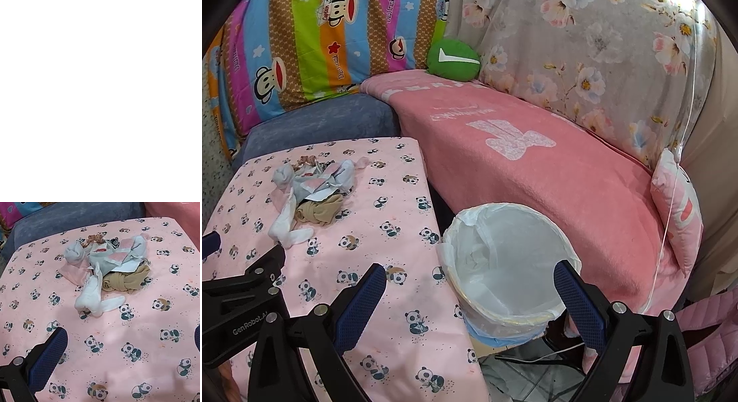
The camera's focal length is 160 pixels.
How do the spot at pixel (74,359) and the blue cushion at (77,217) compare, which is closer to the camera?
spot at pixel (74,359)
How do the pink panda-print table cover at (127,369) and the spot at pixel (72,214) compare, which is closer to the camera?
pink panda-print table cover at (127,369)
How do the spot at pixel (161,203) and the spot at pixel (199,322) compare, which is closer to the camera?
spot at pixel (199,322)
